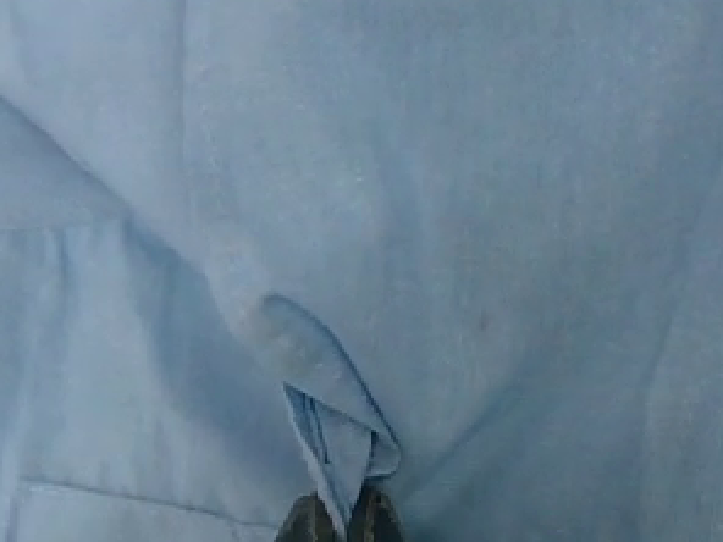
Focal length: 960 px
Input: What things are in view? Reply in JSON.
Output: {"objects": ["light blue fabric garment", "dark gripper fingers"]}
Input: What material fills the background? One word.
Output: Fabric
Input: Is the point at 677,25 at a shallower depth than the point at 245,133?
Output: Yep
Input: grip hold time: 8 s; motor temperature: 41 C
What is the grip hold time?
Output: The grip hold time is 8 s.
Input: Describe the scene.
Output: A close-up view shows light blue fabric with seams and folds, likely a garment such as a shirt. At the bottom edge, dark gripper fingers are pinching a bunched fold of the cloth. The fabric fills almost the whole view.
